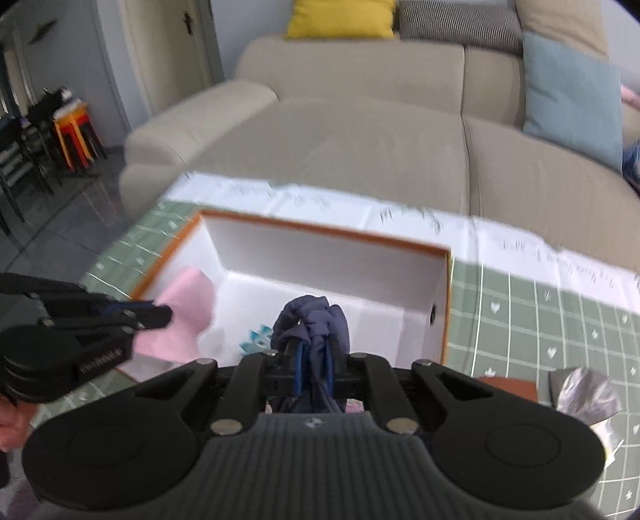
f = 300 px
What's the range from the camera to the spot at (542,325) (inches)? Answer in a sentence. The camera sees the spot at (542,325) at a depth of 12.2 in.
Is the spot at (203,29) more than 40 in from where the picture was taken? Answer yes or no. yes
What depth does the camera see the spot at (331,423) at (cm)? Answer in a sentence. Seen from the camera, the spot at (331,423) lies at a depth of 6.2 cm.
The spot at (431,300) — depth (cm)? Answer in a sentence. Seen from the camera, the spot at (431,300) lies at a depth of 30.9 cm.
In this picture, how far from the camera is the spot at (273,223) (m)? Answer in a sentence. The distance from the camera to the spot at (273,223) is 0.312 m.
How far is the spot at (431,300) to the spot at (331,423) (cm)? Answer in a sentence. The real-world distance between the spot at (431,300) and the spot at (331,423) is approximately 27.6 cm.
